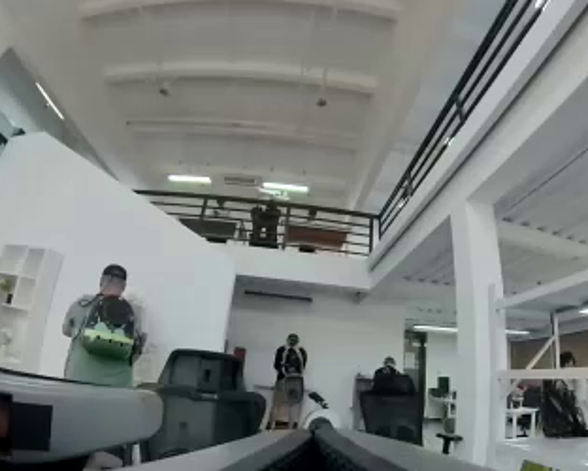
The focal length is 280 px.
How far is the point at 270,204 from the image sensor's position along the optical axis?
15.351ft

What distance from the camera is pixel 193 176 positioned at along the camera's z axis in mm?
7511

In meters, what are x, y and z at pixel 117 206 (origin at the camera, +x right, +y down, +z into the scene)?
(-1.867, -0.356, 2.841)

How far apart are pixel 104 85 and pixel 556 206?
782.4 cm

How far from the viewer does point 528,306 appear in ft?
4.529

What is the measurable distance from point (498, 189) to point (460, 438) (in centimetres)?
164.4

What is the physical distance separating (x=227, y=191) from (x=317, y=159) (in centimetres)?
254.2

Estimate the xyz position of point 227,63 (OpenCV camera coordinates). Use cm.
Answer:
(-125.2, -323.1, 504.5)

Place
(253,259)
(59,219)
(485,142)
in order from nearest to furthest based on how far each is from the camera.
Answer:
(485,142)
(59,219)
(253,259)

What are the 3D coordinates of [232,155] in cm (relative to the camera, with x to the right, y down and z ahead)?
(-152.6, -201.7, 713.9)

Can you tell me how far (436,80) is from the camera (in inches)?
148.39

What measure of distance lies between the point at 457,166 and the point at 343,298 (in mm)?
3484

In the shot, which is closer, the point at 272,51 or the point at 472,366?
the point at 472,366

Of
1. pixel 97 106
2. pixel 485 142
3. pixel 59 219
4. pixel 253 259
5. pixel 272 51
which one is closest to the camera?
pixel 485 142

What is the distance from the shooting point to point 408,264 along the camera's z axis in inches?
127.49

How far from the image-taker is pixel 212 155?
23.524ft

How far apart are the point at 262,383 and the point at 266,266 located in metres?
1.994

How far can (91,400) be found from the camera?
9.3 centimetres

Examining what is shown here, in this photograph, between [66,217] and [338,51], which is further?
[338,51]

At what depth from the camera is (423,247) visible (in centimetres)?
276.2

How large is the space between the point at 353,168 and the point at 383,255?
3.892 m

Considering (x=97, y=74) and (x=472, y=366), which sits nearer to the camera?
(x=472, y=366)

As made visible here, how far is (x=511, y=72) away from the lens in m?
1.310
